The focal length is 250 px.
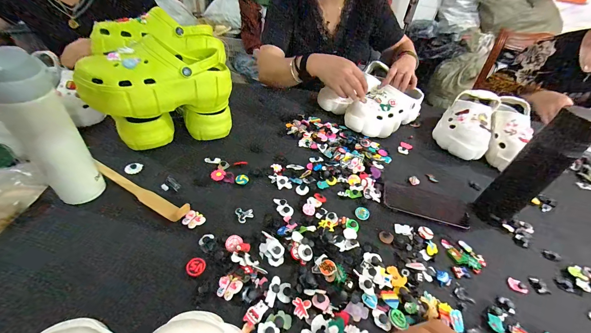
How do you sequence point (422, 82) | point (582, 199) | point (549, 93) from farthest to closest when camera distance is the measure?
1. point (422, 82)
2. point (549, 93)
3. point (582, 199)

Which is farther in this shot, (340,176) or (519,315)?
(340,176)

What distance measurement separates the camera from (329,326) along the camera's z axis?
1.026ft

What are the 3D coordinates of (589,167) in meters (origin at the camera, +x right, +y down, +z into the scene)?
(0.794, 0.003, 0.681)

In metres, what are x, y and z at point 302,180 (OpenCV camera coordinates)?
(0.014, 0.028, 0.521)

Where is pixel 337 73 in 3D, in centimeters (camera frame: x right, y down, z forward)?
(10.1, -22.3, 60.5)

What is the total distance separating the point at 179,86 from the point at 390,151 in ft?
1.634

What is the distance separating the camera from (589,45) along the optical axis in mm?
855

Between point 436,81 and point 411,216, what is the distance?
237.2cm

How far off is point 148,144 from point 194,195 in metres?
0.161

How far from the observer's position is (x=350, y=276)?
372mm

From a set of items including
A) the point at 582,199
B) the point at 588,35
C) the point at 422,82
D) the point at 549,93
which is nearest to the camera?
the point at 582,199

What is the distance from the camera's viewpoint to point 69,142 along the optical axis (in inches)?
14.97

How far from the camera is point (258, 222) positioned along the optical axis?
43.1cm

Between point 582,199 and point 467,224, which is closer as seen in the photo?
point 467,224

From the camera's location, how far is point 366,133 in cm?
65.8

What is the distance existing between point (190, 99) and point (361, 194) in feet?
1.250

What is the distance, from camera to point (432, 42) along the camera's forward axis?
93.90 inches

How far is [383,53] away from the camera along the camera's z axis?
0.948 m

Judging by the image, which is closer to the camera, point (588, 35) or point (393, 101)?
point (393, 101)

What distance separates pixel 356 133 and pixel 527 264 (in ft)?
1.375

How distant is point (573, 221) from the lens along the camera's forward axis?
532 mm

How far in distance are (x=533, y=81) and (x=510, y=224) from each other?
0.801 m
